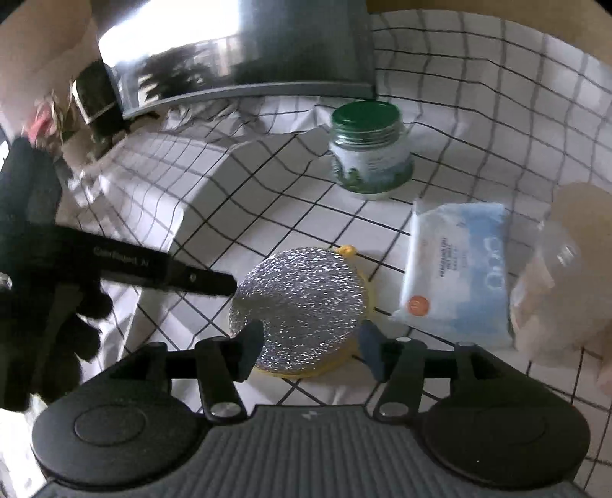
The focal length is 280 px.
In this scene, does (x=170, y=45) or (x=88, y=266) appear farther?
(x=170, y=45)

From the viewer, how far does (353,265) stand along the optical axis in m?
0.197

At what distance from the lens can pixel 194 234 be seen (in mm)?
290

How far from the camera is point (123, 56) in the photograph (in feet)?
1.383

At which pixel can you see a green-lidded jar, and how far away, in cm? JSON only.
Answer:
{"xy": [369, 149], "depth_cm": 22.8}

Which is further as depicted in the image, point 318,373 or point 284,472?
point 318,373

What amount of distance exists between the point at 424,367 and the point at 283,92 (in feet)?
1.069

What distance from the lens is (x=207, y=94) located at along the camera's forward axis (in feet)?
1.237

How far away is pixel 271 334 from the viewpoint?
18.0 cm

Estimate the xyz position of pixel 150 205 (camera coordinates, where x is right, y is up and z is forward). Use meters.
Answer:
(-0.211, 0.070, 0.330)

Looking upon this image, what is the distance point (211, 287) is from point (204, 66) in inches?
14.20

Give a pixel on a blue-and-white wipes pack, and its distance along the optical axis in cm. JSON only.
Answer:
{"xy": [459, 268], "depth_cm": 18.8}

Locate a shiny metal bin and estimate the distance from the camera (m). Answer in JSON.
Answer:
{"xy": [268, 50], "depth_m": 0.261}

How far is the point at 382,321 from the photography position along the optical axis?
195mm

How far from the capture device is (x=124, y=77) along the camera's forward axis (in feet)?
1.585

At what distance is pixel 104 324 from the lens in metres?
0.245

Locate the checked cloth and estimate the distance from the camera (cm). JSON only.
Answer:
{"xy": [306, 199], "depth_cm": 29.8}

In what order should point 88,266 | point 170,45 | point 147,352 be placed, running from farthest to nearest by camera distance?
point 170,45 > point 88,266 > point 147,352

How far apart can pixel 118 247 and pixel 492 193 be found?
32.0 cm

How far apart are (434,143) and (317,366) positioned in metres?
0.262

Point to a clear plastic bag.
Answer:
[555, 268]

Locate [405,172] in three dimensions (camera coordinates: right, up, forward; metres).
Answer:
(0.090, 0.080, 0.246)
